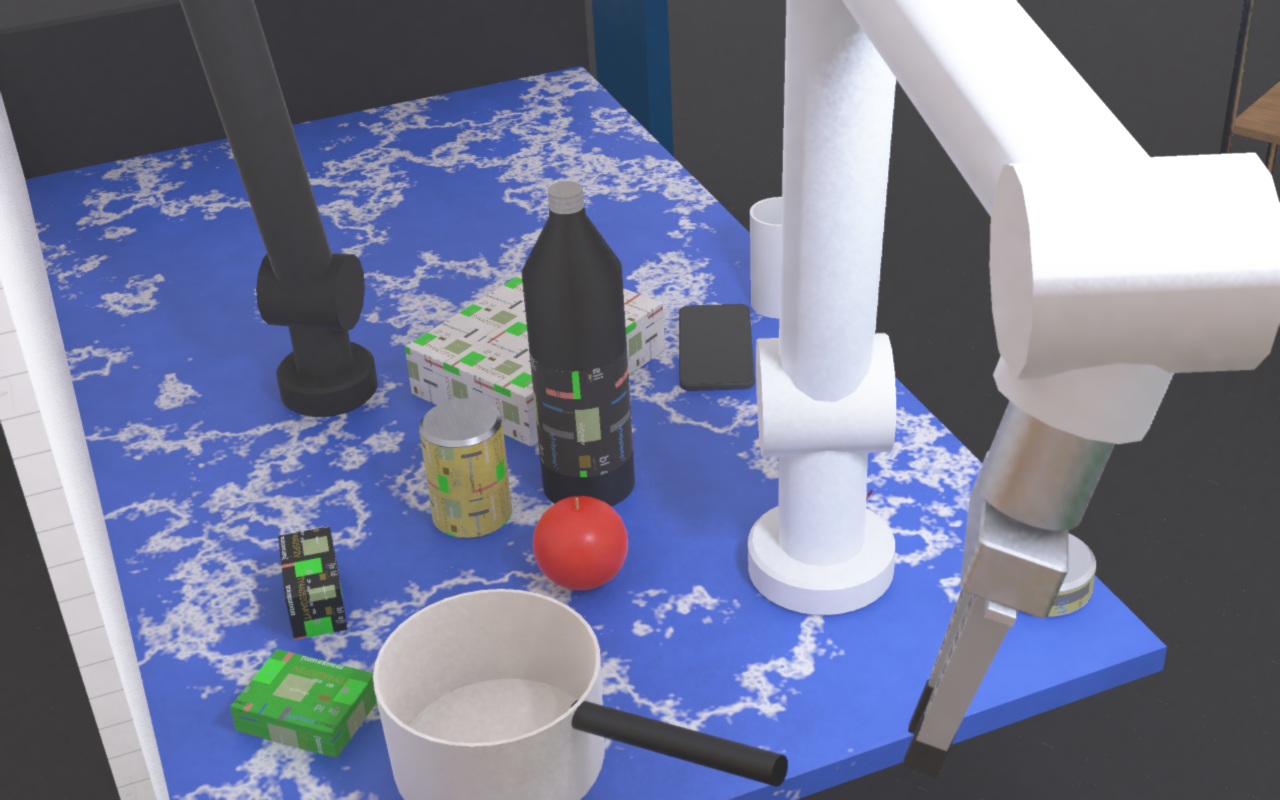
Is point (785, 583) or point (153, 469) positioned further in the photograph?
point (153, 469)

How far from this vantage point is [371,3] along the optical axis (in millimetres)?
2263

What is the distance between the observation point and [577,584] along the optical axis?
4.707ft

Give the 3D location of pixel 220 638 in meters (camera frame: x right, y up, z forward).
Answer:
(-0.359, -0.204, 1.436)

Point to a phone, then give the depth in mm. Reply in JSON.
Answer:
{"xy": [715, 347], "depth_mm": 1768}

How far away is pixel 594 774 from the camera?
1275mm

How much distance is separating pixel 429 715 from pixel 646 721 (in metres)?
0.24

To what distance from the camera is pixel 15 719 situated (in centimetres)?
225.7

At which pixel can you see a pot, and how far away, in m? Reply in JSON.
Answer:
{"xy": [512, 691], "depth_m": 1.359}

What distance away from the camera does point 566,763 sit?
1.23m

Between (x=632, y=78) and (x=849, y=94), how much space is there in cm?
197.4

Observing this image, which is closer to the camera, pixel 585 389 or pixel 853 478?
pixel 853 478

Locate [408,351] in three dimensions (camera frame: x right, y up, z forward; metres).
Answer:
(-0.235, 0.049, 1.703)

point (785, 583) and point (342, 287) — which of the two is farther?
point (342, 287)

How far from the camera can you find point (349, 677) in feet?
4.42

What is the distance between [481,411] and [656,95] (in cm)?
158.4

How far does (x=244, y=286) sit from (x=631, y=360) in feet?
1.64

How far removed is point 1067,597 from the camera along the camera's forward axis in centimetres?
139.4

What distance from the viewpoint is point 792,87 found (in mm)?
1124
